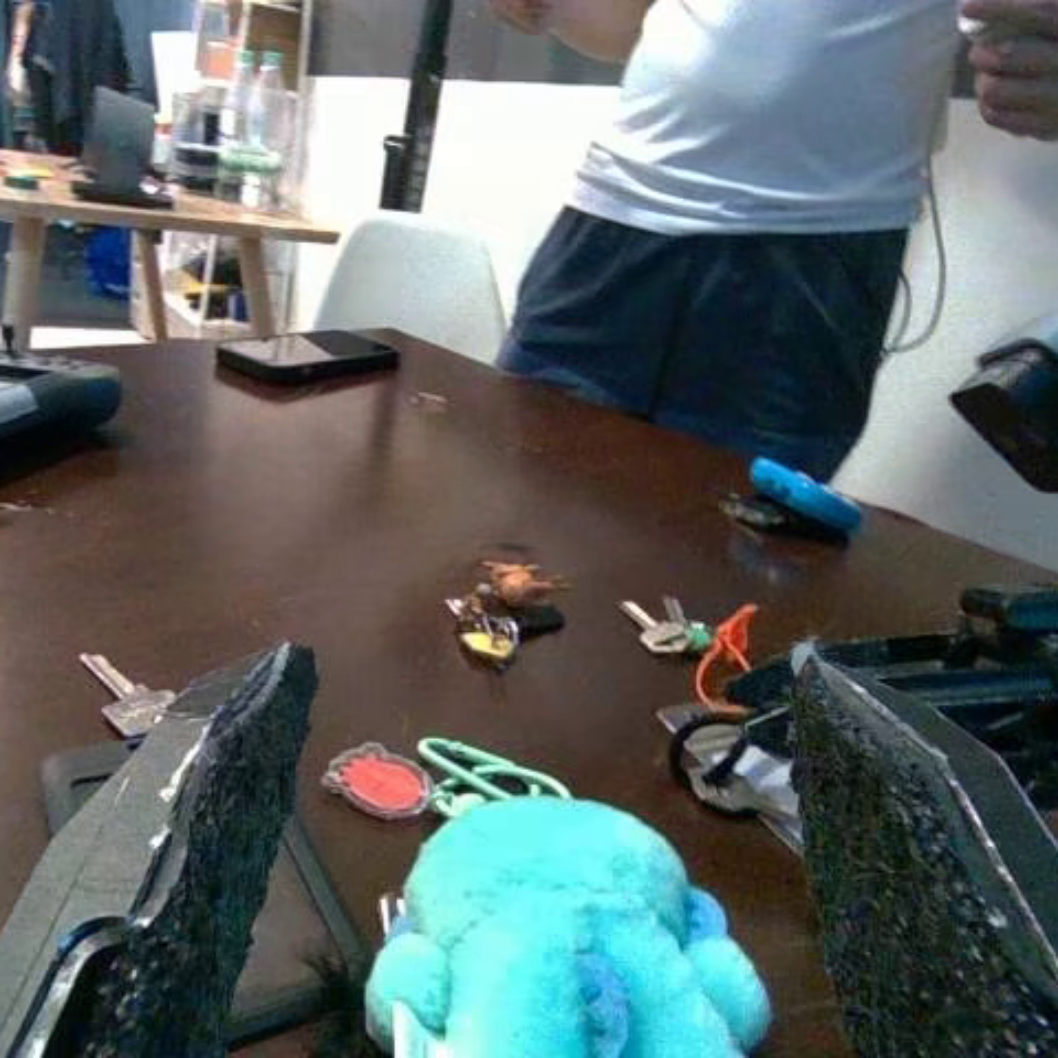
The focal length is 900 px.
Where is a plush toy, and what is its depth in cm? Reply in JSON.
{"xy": [556, 935], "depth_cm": 19.0}
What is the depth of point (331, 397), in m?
0.689
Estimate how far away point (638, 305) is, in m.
0.864
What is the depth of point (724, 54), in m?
0.777
